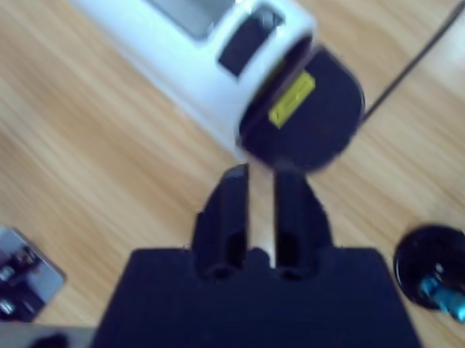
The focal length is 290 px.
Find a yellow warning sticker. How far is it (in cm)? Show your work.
Location: (287, 105)
Edges: (272, 123), (312, 76)
Size in the image = sqrt((312 - 272)^2 + (123 - 76)^2) = 62 px
Physical size ≈ 4.9 cm
Depth = focal length * physical size / size in the image = 290 * 4.9 / 62 = 22.9 cm
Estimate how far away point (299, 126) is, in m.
0.23
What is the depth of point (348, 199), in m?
0.39
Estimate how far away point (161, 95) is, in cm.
40.4
